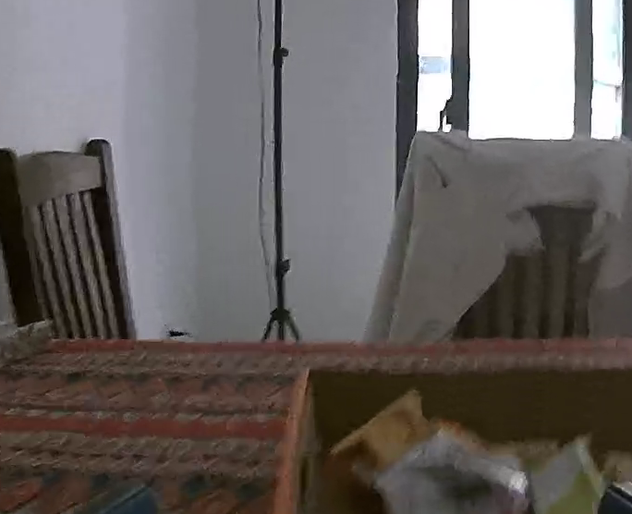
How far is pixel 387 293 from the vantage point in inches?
52.69

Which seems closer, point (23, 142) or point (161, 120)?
point (23, 142)

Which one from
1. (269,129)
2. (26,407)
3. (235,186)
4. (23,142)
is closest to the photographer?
(26,407)

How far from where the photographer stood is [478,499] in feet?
1.048

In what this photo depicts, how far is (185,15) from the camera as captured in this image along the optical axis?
5.931 feet

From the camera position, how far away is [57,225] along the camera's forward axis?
1049 millimetres

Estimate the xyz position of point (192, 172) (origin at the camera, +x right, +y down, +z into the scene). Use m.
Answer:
(-0.352, -0.242, 1.945)

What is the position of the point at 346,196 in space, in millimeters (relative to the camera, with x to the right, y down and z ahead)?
(86, -178, 2026)

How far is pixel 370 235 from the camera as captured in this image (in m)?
2.049

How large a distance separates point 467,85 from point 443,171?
0.855m

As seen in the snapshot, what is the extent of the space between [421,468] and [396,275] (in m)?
0.997

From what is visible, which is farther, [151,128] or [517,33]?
[517,33]

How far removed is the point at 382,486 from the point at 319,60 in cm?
176.7

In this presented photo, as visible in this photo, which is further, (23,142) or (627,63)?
(627,63)

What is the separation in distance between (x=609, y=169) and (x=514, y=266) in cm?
26.3

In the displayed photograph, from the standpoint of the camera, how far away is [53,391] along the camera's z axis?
631mm

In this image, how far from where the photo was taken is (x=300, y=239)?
201.5cm

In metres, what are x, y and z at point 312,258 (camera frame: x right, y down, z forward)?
(-0.010, 0.004, 2.024)

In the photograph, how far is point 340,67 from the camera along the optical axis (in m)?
1.981

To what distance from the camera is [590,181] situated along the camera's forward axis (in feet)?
4.019

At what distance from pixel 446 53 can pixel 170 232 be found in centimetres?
100.4

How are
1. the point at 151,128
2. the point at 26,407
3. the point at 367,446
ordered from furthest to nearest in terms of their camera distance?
1. the point at 151,128
2. the point at 26,407
3. the point at 367,446

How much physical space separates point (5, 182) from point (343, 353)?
0.513 meters
